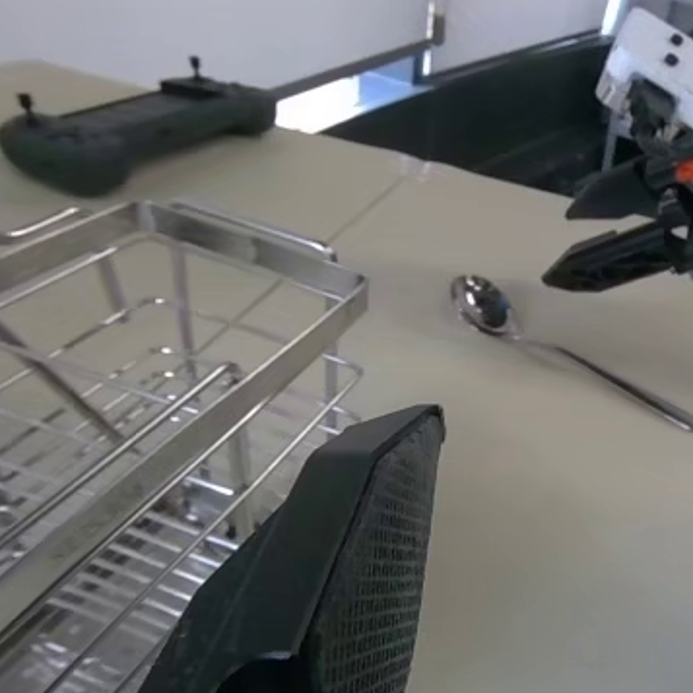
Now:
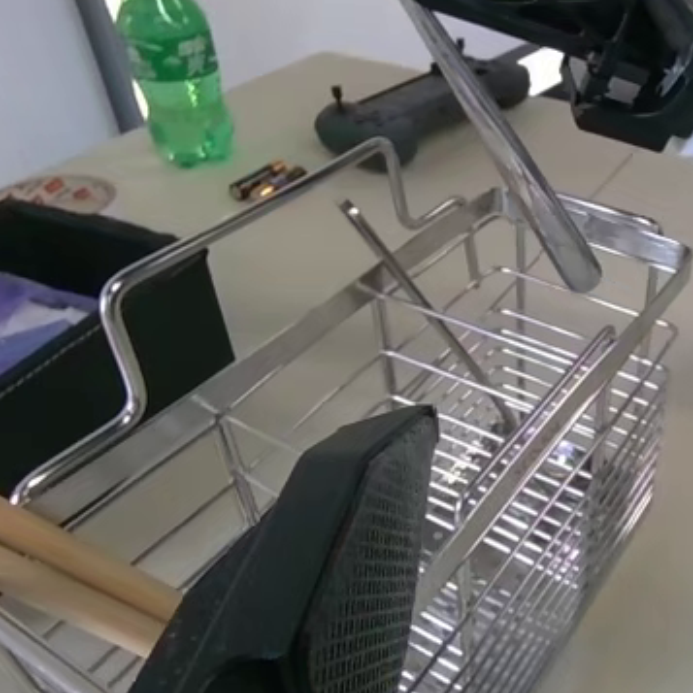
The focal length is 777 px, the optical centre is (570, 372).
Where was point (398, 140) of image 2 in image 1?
[105, 161]
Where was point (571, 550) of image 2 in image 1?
hidden
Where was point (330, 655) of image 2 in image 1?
on the gripper
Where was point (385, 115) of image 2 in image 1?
[86, 132]
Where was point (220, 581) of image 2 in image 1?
on the gripper
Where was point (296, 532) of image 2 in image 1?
on the gripper
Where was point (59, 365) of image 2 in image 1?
out of view
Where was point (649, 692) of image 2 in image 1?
out of view
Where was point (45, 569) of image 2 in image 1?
out of view
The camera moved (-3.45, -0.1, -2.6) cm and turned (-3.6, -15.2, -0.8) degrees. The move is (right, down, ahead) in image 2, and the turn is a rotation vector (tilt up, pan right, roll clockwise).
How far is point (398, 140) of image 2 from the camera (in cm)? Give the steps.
In image 1: (105, 161)
Lens distortion: too large to triangulate
Estimated depth ~ 61.0 cm
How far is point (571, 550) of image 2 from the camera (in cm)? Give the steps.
In image 1: hidden, so can't triangulate
Estimated depth ~ 28.3 cm
